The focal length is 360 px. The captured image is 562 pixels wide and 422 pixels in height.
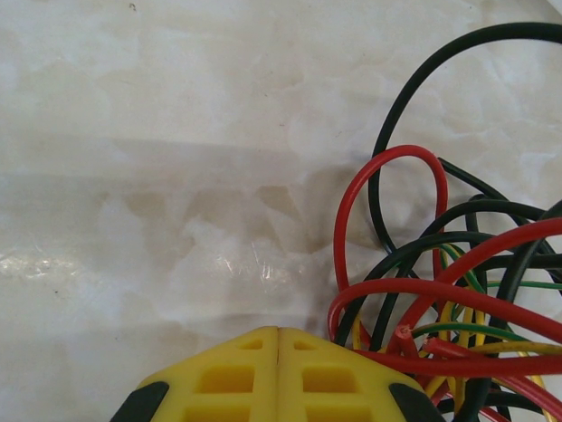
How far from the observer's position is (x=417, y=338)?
0.091 metres

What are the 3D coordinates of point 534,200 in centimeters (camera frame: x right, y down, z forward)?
(10.2, -0.4, 14.3)

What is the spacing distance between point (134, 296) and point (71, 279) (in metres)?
0.015

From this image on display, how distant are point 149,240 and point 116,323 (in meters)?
0.022

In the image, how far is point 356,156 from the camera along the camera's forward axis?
116 millimetres

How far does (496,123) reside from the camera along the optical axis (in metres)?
0.140

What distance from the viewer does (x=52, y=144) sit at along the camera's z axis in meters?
0.087

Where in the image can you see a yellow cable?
(443, 318)

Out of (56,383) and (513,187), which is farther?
(513,187)

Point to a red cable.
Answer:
(390, 157)

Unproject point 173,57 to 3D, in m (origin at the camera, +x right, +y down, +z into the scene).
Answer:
(-0.030, -0.043, 0.099)

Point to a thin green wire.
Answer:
(525, 285)

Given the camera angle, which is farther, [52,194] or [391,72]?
[391,72]

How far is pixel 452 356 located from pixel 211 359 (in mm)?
50

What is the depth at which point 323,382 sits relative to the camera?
0.073 meters

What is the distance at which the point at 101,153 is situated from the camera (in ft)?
0.297

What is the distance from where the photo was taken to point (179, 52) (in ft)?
0.327

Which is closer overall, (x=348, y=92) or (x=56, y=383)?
(x=56, y=383)

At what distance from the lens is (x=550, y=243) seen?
0.477 feet

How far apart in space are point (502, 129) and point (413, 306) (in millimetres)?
97

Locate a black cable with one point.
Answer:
(453, 45)
